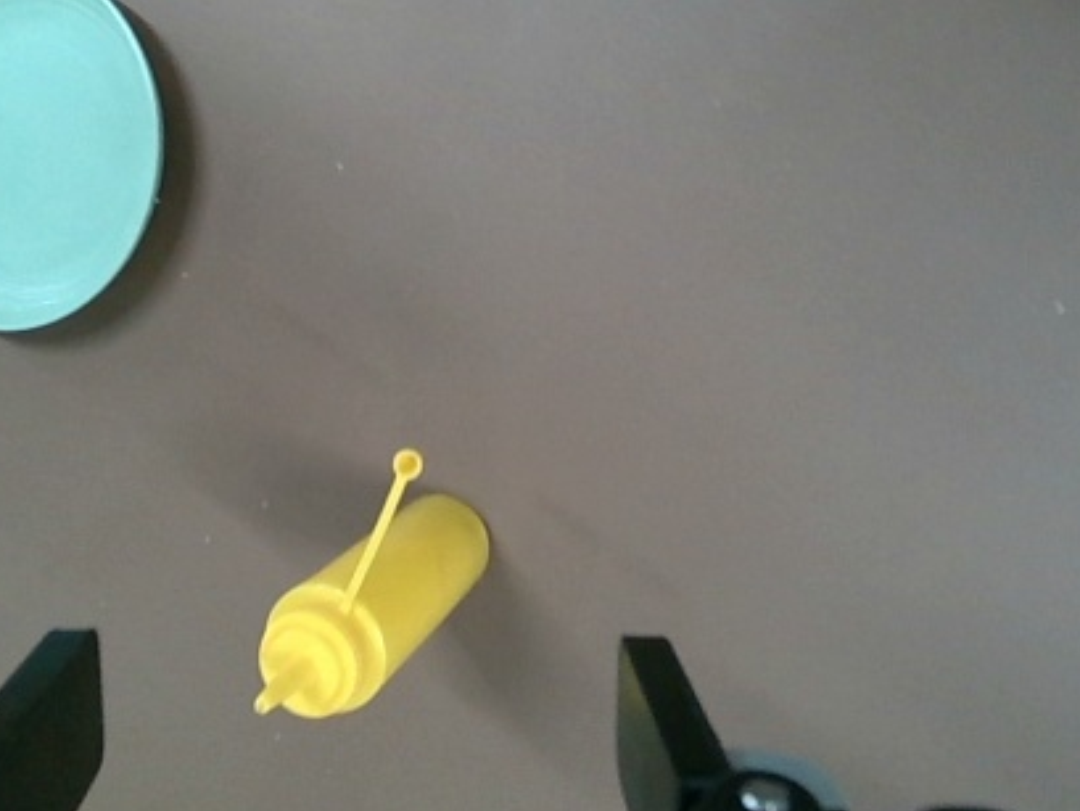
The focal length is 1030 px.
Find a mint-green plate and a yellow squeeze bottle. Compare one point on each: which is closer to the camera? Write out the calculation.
Mint-green plate: pixel (9, 141), depth ≈ 55.5 cm
Yellow squeeze bottle: pixel (378, 614), depth ≈ 36.3 cm
Compare the depths: 36.3 < 55.5
Closer: yellow squeeze bottle
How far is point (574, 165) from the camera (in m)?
0.461
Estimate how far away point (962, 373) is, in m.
0.415
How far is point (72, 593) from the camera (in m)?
0.567
